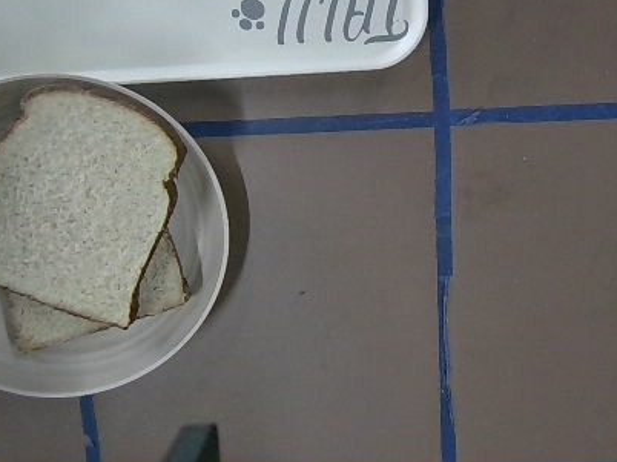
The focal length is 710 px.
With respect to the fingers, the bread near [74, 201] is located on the left.
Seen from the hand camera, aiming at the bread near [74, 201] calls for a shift up.
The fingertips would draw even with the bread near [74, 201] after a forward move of 26.1 cm.
